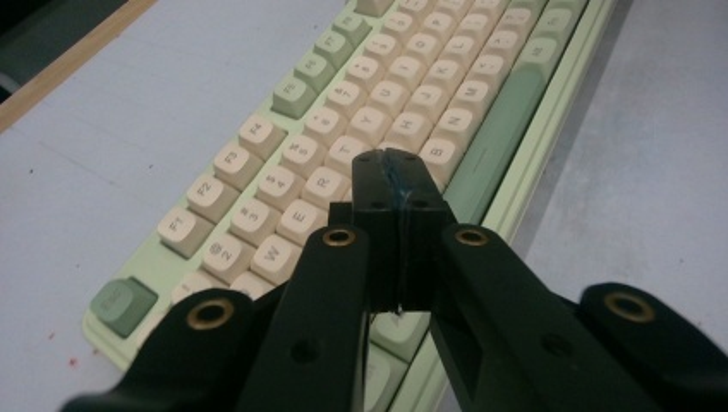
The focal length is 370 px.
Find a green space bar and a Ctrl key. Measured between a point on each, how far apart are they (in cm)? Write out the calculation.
Green space bar: pixel (486, 160), depth ≈ 15.3 cm
Ctrl key: pixel (122, 302), depth ≈ 14.6 cm
Offset in the image plane ≈ 15.6 cm
Depth offset = 15.3 − 14.6 = 0.7 cm
Distance = √(offset in the image plane² + depth offset²) = √(15.6² + 0.7²) = 15.6 cm
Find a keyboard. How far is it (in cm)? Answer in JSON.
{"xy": [440, 79], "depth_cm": 18.1}
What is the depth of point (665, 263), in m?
0.144
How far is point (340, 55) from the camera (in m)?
0.201
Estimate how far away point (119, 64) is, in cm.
32.0
